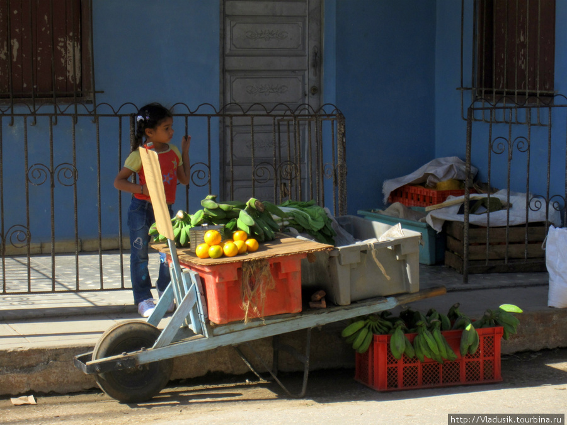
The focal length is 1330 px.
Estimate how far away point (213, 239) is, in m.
7.121
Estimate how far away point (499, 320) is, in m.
8.562
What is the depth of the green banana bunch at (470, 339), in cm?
806.2
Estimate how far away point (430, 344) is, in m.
7.934
